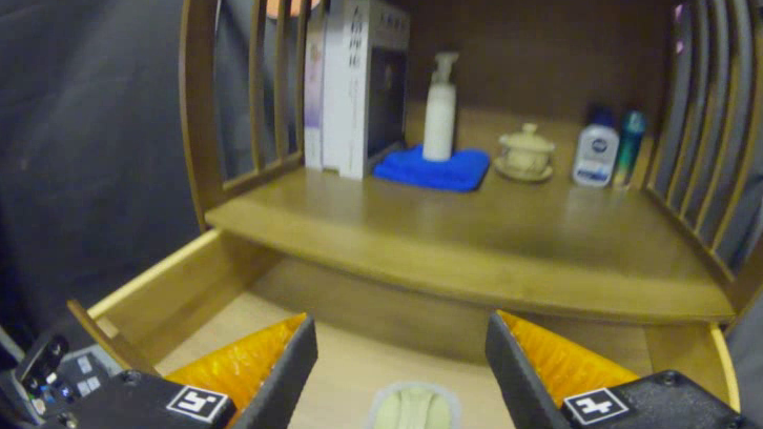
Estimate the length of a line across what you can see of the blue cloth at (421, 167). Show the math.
Actual span ≈ 14.6 cm
Edge pixels: (377, 165), (485, 171)
Span in the image = sqrt((485 - 377)^2 + (171 - 165)^2) = 108 px
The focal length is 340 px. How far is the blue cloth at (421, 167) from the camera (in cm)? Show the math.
Depth = focal length * actual span / span in the image = 340 * 14.6 / 108 = 46.0 cm
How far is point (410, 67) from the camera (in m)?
0.517
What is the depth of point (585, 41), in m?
0.420
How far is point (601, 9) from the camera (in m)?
0.389
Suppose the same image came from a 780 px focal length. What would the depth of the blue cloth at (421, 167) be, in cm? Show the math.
Depth = focal length * actual span / span in the image = 780 * 14.6 / 108 = 105.4 cm
